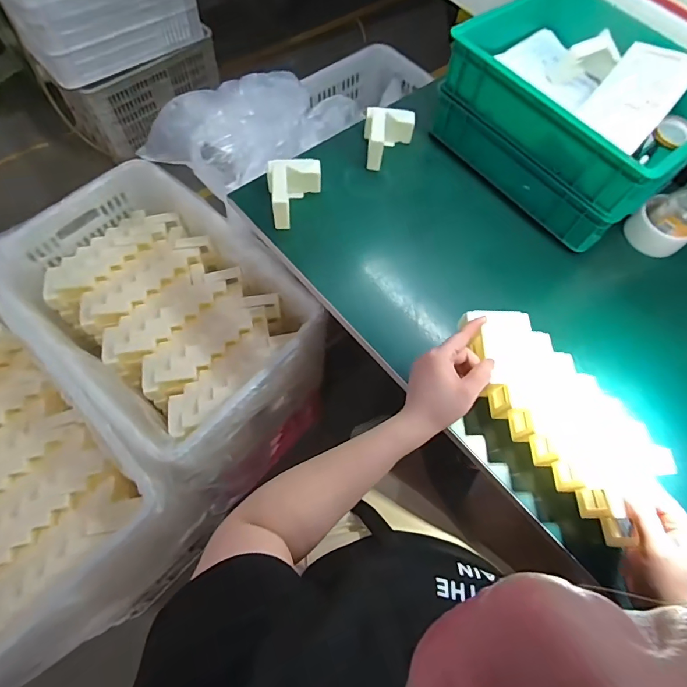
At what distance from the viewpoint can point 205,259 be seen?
85.3 centimetres

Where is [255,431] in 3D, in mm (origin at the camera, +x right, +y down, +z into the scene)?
(-165, 165, 763)

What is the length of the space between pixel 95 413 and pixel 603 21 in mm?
953

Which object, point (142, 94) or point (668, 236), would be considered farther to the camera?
point (142, 94)

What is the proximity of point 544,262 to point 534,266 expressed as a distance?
0.65 inches

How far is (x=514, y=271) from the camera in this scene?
688mm

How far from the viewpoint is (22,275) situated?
755mm

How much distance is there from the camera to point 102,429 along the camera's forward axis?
0.601 m

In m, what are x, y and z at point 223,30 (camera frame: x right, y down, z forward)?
(-0.677, -1.762, 2.302)

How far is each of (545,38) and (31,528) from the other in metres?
1.105

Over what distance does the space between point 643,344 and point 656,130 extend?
30.7 centimetres

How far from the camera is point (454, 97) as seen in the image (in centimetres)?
61.2

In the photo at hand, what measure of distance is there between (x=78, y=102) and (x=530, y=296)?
168.3cm

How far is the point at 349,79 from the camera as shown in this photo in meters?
1.031

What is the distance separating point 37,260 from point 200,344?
36.3cm

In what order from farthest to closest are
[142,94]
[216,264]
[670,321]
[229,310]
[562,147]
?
[142,94]
[216,264]
[229,310]
[670,321]
[562,147]

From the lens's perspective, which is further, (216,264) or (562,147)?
(216,264)

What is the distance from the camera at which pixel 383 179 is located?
669 mm

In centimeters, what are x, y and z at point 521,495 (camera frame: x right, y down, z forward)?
(20.4, 17.4, 46.8)

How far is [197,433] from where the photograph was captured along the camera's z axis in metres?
0.606

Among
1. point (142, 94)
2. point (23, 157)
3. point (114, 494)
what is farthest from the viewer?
point (23, 157)

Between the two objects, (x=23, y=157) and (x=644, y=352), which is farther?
(x=23, y=157)

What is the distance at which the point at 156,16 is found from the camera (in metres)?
1.242
